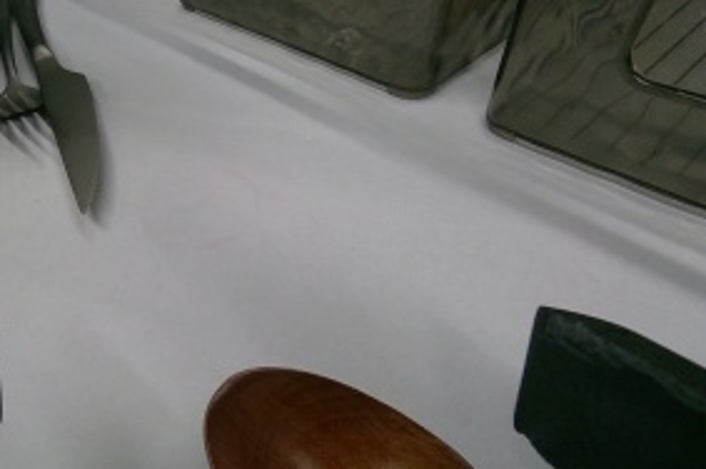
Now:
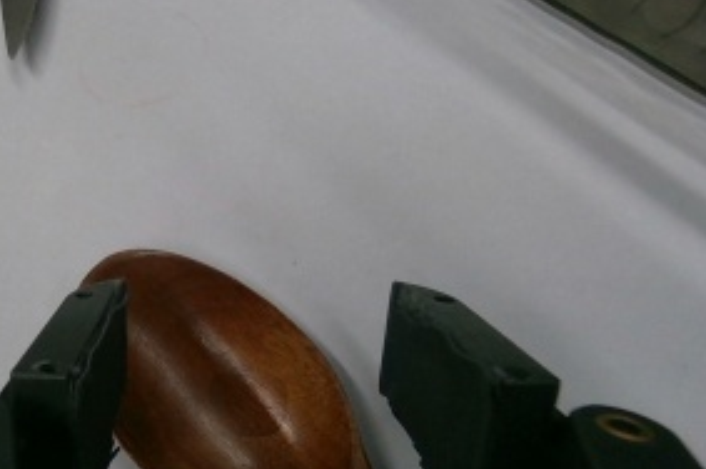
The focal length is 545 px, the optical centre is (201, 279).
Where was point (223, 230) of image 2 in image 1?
[313, 349]
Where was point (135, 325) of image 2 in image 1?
[270, 440]
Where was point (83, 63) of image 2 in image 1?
[146, 215]
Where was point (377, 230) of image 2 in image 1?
[458, 337]
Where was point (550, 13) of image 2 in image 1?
[542, 154]
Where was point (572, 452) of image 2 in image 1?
on the gripper
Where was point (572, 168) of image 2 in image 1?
[609, 270]
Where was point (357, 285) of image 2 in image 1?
[455, 388]
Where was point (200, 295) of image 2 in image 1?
[327, 404]
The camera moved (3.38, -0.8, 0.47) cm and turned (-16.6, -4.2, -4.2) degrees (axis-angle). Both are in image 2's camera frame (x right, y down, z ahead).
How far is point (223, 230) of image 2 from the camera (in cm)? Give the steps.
Same point in image 1: (313, 349)
Lens distortion: small
With the camera's turn undone = (313, 349) rotated by (16.6, 4.2, 4.2) degrees = (356, 200)
Shift in x = 356 - 223 = 133 px
Pixels from centre = 356 - 201 = 155 px
Depth = (focal length × move right - pixels from centre × move ahead) / shift = (545 × 3.38 - 155 × 0.47) / 133 = (1842.1 - 72.85) / 133 = 1769.25 / 133 = 13.3 cm
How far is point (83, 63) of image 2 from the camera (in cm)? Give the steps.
Same point in image 1: (146, 215)
Lens distortion: small
With the camera's turn undone = (146, 215) rotated by (16.6, 4.2, 4.2) degrees = (195, 42)
Shift in x = 195 - 83 = 112 px
Pixels from centre = 195 - 201 = -6 px
Depth = (focal length × move right - pixels from centre × move ahead) / shift = (545 × 3.38 - (-6) × 0.47) / 112 = (1842.1 - (-2.82)) / 112 = 1844.92 / 112 = 16.5 cm
